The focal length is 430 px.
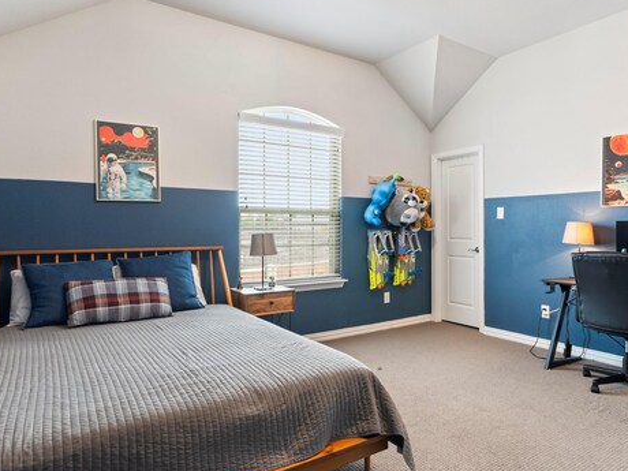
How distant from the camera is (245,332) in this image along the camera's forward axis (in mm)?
2415

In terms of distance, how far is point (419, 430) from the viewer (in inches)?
96.3

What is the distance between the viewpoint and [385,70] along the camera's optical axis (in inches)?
185

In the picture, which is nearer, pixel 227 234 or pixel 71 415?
pixel 71 415

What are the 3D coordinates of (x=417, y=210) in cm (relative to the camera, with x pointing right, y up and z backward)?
(108, 26, -447)

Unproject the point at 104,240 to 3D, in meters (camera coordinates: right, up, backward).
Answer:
(-1.57, -0.04, -3.34)

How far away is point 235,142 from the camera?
386 centimetres

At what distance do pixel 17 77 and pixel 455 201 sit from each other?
423cm

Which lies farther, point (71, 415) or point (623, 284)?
point (623, 284)

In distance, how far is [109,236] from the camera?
3.36 metres

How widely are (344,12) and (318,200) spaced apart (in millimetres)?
1718

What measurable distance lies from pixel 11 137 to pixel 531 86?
4.42m

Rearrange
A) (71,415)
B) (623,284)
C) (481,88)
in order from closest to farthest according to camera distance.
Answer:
(71,415), (623,284), (481,88)

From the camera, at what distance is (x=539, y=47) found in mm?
4047

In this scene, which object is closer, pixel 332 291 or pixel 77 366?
pixel 77 366

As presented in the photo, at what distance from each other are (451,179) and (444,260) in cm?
96

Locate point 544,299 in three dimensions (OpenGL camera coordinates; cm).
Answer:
(221, -61, -405)

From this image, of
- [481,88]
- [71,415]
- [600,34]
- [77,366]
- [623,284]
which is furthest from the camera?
[481,88]

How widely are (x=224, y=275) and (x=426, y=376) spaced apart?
5.94 ft

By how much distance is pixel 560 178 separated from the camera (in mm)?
3903

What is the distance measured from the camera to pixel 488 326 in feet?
15.1

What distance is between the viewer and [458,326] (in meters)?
4.88

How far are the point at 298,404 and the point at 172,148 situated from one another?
8.46ft
